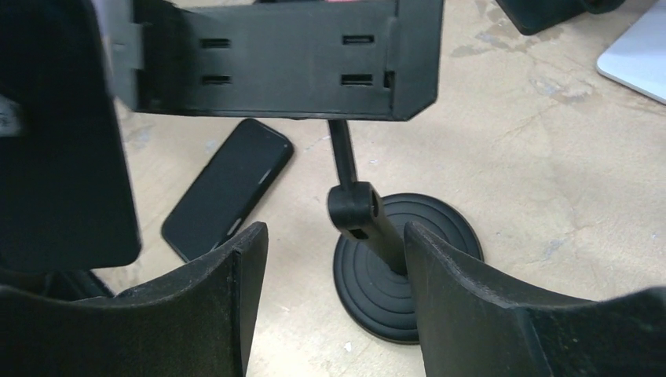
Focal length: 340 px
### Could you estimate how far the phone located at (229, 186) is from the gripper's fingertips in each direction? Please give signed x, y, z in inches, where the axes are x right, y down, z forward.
[-4.1, -0.9, 7.1]

